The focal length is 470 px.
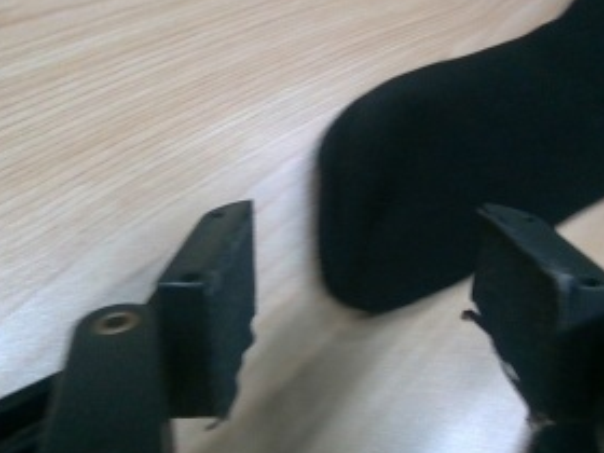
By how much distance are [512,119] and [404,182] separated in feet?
0.19

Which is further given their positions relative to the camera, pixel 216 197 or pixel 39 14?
pixel 39 14

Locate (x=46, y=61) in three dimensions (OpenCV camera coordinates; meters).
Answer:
(-0.084, -0.054, 0.157)

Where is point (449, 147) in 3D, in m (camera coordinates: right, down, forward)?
(0.052, -0.028, 0.163)

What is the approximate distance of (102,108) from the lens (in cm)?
15.2

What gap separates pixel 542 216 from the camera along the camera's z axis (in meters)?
0.16

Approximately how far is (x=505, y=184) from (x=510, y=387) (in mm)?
69

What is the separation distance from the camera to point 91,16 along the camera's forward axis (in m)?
0.17

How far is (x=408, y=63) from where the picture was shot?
18.6cm

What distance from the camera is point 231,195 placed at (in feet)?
0.47

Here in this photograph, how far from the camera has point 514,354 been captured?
8.4 cm

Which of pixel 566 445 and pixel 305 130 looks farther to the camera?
pixel 305 130

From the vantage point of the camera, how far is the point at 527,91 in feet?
0.60

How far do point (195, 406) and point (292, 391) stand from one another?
4.8cm

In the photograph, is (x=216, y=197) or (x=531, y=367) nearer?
(x=531, y=367)

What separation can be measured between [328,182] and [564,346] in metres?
0.09

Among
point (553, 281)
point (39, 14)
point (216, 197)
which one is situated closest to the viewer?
point (553, 281)

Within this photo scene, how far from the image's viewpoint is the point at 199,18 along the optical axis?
0.18 meters

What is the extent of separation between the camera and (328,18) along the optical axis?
19.1 centimetres

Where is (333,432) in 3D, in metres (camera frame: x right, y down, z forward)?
(0.008, 0.052, 0.117)

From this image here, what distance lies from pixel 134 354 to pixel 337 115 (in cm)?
12.2

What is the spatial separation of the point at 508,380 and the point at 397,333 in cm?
3.4

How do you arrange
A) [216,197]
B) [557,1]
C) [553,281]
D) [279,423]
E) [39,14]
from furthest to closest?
1. [557,1]
2. [39,14]
3. [216,197]
4. [279,423]
5. [553,281]
